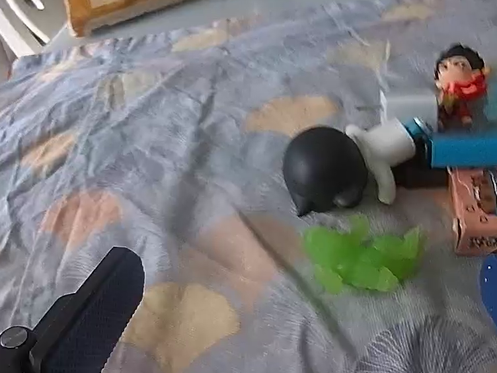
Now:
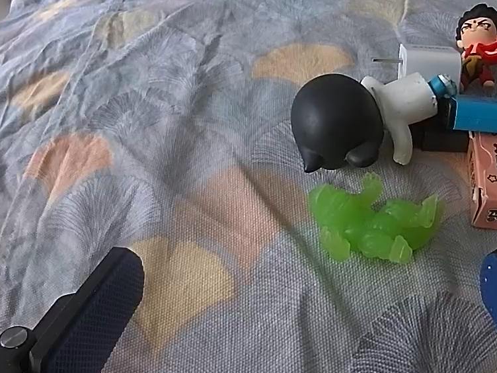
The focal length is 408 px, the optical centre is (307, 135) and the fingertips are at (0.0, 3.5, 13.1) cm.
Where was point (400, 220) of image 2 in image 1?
[386, 253]
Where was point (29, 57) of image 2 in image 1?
[35, 119]
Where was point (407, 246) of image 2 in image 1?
[392, 276]
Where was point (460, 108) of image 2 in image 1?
[437, 148]
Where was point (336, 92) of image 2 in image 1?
[322, 142]
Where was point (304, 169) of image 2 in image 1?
[297, 214]
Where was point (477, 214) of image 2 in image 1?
[458, 242]
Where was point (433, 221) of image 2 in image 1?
[417, 252]
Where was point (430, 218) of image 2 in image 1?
[413, 249]
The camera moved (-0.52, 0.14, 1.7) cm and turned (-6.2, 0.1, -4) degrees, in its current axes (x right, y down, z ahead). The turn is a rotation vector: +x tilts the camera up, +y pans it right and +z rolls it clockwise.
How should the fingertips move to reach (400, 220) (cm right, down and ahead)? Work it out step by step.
Same point in image 1: (386, 253)
Lens distortion: small
Corrected for the turn = (386, 253) rotated by (6.2, -0.1, 4) degrees = (377, 211)
Parallax in x = 377 - 400 = -23 px
Pixels from centre = 377 - 307 = 70 px
Depth = (focal length * move right - pixels from centre * move ahead) / parallax = (408 * (-0.52) - 70 * 1.7) / (-23) = (-212.16 - 119) / (-23) = -331.16 / (-23) = 14.4 cm
Right of the camera ≈ 3.4 cm
Down from the camera ≈ 3.1 cm
From the fingertips = (right, down, depth) - fingertips = (3.4, 3.1, 14.4) - (0.0, 3.5, 13.1) = (3.4, -0.4, 1.3) cm
Between the fingers? maybe
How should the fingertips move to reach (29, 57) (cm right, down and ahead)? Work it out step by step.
Same point in image 1: (35, 119)
Lens distortion: too large to triangulate
Depth by eye ≈ 25.6 cm
Right of the camera ≈ -21.4 cm
Down from the camera ≈ -5.9 cm
From the fingertips = (right, down, depth) - fingertips = (-21.4, -5.9, 25.6) - (0.0, 3.5, 13.1) = (-21.4, -9.4, 12.5) cm
Between the fingers? no
